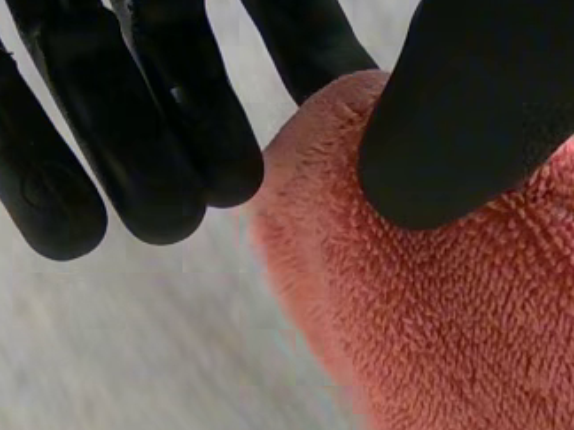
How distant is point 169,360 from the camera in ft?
2.091

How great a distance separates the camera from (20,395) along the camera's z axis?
23.17 inches

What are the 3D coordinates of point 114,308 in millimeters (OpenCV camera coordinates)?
(-162, 88, 640)

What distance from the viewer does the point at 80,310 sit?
0.630 metres

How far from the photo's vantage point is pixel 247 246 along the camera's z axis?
698mm

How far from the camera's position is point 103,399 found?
608 millimetres

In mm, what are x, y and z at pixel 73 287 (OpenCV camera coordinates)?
(-199, 68, 635)

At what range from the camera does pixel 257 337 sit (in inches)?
26.35

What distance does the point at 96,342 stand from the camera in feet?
2.046

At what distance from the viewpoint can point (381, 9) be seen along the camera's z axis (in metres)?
0.859

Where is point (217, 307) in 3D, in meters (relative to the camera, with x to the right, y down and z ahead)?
(-0.068, 0.090, 0.669)

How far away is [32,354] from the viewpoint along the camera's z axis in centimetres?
60.4
